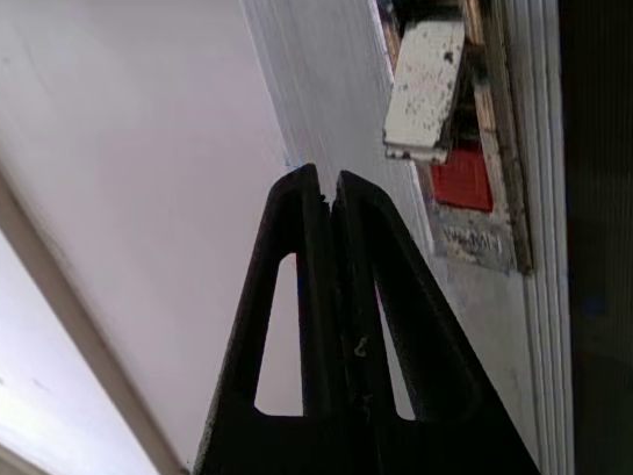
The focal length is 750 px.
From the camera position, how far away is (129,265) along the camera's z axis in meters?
0.841

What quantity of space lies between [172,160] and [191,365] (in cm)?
35.7

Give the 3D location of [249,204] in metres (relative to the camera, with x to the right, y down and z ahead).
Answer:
(-0.057, -0.027, 0.635)

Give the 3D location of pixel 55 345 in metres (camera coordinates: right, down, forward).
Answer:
(-0.376, 0.155, 1.078)

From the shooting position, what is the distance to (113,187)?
29.12 inches

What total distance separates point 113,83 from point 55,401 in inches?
32.83

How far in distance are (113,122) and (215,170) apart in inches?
4.44

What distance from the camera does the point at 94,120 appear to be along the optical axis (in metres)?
0.674

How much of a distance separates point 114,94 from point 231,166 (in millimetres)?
120

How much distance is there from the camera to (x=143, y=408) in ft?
3.780

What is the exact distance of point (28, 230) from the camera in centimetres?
90.9

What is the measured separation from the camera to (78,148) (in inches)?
28.49

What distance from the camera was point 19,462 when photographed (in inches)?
73.57

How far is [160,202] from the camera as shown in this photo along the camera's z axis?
0.709 meters

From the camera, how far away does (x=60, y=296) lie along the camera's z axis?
97.4cm

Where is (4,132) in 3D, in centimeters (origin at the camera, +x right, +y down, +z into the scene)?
(-33.3, -11.1, 78.9)
